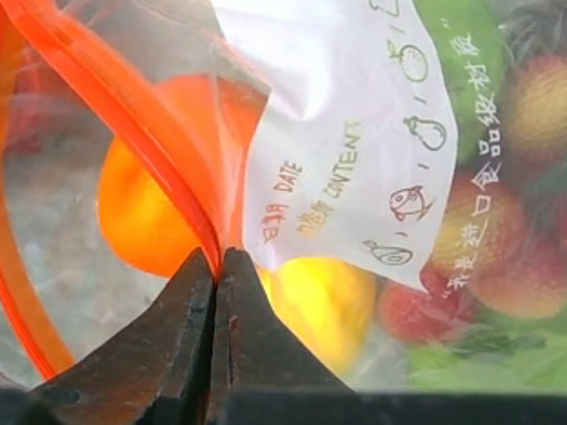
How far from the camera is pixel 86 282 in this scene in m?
0.400

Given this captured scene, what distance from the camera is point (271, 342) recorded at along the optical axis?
9.5 cm

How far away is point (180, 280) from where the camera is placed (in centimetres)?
12.3

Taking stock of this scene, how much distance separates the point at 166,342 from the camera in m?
0.094

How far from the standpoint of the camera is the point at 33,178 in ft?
1.324

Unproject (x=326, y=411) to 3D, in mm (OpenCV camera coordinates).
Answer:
(2, 9, 34)

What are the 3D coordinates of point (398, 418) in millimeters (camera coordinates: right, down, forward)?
(5, 10, 34)

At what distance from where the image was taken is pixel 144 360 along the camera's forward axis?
0.290ft

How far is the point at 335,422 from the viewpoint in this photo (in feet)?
0.111

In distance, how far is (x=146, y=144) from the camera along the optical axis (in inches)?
5.11

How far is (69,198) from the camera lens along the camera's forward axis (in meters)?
0.399
